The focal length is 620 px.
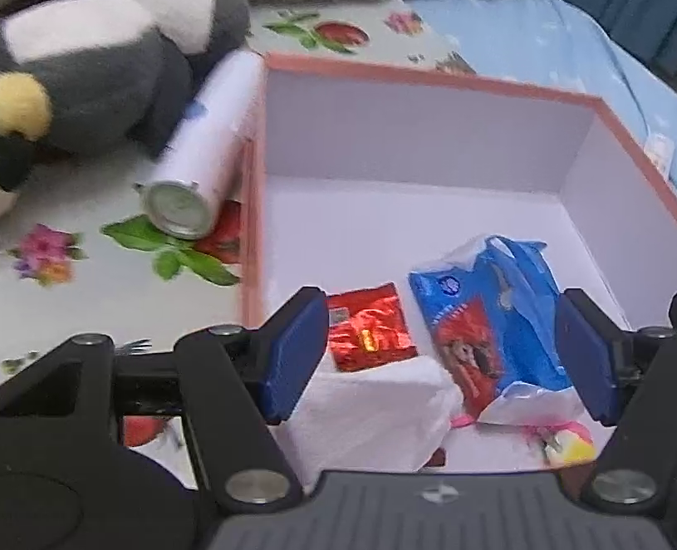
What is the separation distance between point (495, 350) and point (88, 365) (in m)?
0.363

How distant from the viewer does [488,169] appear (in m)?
0.547

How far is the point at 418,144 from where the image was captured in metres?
0.517

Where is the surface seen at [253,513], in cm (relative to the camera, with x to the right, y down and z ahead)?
(-1.0, 2.6, 6.3)

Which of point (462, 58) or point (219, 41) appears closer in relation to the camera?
point (219, 41)

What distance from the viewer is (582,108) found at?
501 mm

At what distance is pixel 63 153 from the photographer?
18.91 inches

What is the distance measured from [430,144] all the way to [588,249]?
0.570 feet

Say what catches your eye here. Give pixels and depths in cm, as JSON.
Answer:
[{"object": "white towel", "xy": [373, 415], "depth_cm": 30.6}, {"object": "blue packet", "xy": [494, 311], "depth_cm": 42.9}, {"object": "orange box", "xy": [418, 81], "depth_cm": 47.2}]

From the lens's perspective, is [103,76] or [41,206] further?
[41,206]

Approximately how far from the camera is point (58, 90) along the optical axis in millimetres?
391

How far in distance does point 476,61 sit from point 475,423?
0.504 meters

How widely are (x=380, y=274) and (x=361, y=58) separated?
12.65 inches

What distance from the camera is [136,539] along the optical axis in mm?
56

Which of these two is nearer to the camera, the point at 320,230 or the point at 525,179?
the point at 320,230

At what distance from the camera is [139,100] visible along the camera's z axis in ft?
1.499

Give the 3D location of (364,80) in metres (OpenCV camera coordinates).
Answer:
(0.018, -0.149, 0.464)

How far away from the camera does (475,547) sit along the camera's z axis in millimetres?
54
